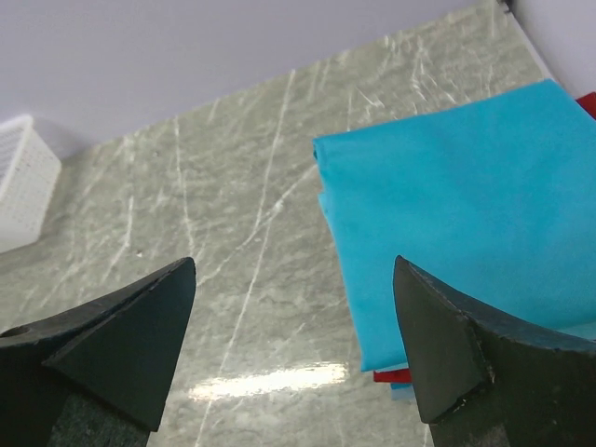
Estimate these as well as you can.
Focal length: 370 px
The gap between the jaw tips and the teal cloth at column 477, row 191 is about 19 cm.
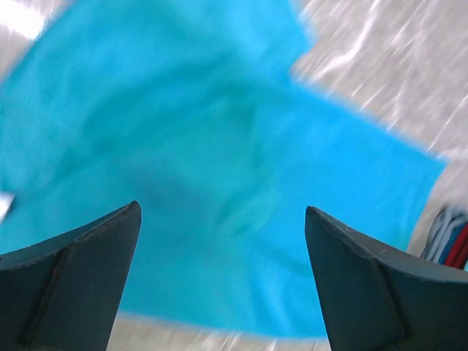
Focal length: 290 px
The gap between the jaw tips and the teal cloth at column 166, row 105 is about 14 cm.
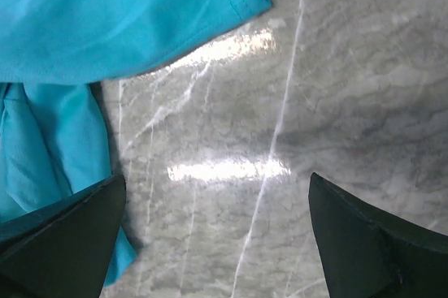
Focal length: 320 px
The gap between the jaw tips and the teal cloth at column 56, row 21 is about 14 cm.
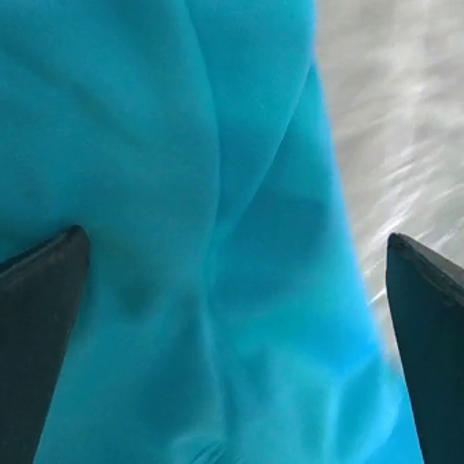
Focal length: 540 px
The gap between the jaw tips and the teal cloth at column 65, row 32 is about 7 cm.
